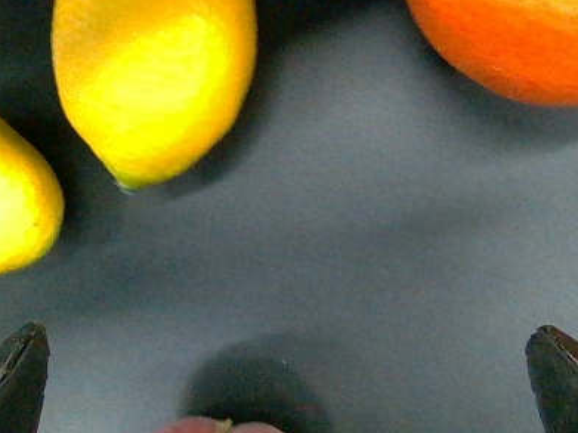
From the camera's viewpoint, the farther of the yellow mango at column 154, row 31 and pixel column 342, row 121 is pixel column 342, row 121.
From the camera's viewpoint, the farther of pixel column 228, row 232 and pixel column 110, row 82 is pixel column 228, row 232.
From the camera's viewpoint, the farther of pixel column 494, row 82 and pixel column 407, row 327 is pixel column 407, row 327.
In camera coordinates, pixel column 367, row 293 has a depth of 0.208 meters.
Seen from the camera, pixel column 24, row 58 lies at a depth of 0.224 meters.
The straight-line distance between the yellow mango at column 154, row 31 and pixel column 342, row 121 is 0.072 meters.
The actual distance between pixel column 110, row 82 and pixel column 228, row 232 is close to 0.074 meters.
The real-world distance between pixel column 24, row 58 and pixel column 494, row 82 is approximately 0.175 meters.
